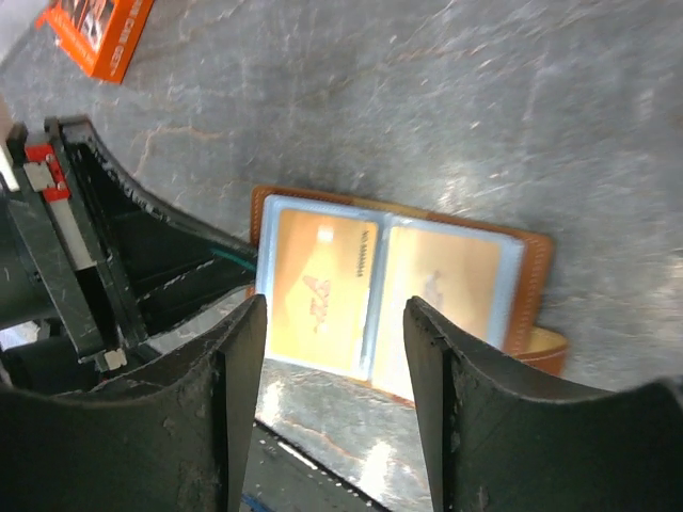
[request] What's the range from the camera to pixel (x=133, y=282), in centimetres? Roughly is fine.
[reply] 20 centimetres
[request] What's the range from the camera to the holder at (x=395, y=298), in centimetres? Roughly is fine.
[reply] 21 centimetres
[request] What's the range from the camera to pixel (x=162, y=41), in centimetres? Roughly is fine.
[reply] 30 centimetres
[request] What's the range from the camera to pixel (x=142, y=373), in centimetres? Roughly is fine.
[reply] 8 centimetres
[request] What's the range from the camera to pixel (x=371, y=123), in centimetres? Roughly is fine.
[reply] 22 centimetres
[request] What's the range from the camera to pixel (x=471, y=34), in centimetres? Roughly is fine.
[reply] 19 centimetres
